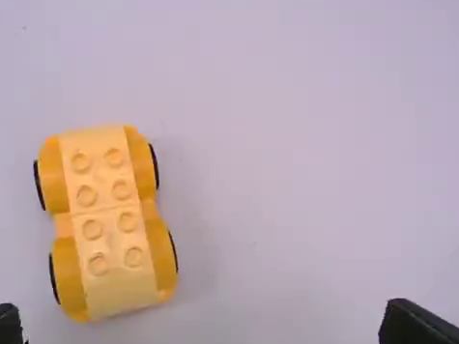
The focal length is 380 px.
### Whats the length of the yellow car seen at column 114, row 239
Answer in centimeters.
8.9 cm

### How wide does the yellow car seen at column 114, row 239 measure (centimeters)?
5.0 cm

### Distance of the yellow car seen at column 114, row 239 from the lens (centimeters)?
17.0 cm

